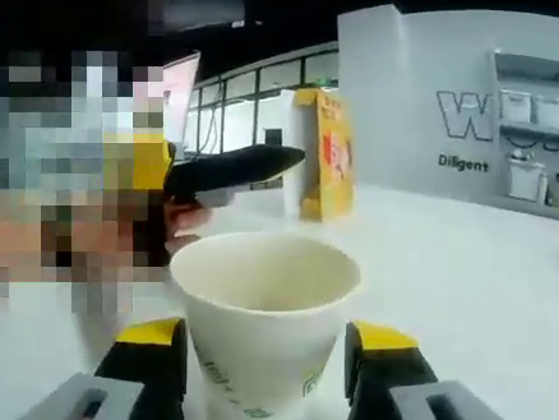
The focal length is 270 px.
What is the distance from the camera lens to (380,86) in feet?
7.826

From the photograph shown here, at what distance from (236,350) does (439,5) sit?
10.589 feet

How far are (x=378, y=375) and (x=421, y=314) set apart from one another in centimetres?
14.6

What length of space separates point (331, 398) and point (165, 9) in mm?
849

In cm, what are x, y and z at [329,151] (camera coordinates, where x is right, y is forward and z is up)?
(9.5, 48.8, 10.9)

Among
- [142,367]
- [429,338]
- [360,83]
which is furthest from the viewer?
[360,83]

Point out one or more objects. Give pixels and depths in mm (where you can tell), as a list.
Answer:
- yellow pouch-like pack (323,153): 466 mm
- white table (494,287)
- paper cup (264,338): 71 mm

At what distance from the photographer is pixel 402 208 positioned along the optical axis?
0.602m

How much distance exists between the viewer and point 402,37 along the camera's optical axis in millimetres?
2120

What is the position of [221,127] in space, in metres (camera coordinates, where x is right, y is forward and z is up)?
(-1.065, 4.691, 1.522)

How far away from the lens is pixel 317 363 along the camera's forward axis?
0.275 feet

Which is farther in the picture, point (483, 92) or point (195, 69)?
point (483, 92)

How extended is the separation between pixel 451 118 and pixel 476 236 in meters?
2.276

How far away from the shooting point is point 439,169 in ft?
7.194

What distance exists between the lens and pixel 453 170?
6.914ft

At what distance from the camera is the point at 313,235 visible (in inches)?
15.56

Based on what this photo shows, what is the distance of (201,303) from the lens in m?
0.074

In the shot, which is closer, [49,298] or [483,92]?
[49,298]
